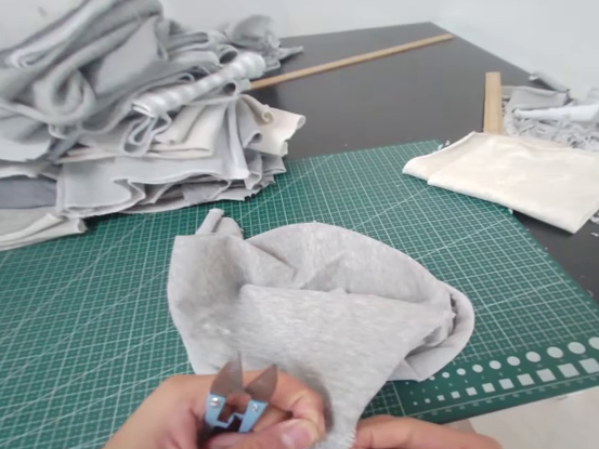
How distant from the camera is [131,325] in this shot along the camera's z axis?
0.316 metres

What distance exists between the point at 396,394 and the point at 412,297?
0.104 m

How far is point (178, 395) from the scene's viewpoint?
13.5 centimetres

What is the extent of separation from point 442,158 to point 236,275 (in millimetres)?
320

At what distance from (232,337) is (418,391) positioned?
0.154 metres

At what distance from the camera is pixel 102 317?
332 millimetres

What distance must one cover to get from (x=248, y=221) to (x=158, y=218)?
114mm

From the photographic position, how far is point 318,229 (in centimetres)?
32.5

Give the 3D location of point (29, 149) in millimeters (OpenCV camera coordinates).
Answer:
(-258, -89, 419)

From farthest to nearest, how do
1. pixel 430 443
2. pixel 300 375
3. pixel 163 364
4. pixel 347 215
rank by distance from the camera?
pixel 347 215 → pixel 163 364 → pixel 300 375 → pixel 430 443

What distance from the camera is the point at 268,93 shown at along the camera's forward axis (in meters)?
0.914

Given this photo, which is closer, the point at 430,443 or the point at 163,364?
the point at 430,443

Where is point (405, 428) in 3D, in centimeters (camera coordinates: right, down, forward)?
(4.8, 12.6, 12.8)

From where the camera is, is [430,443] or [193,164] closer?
[430,443]

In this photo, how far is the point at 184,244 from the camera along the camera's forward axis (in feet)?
0.921

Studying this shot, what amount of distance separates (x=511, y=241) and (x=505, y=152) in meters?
0.175

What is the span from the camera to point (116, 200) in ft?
1.458

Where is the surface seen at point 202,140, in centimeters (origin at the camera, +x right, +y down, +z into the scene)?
(-9.1, -10.7, 39.6)

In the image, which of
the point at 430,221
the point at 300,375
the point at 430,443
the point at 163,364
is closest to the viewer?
the point at 430,443

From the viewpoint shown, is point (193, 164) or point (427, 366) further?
point (193, 164)

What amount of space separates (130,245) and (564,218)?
471mm

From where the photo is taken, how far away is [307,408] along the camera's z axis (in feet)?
0.426

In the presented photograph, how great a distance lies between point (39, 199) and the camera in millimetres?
453
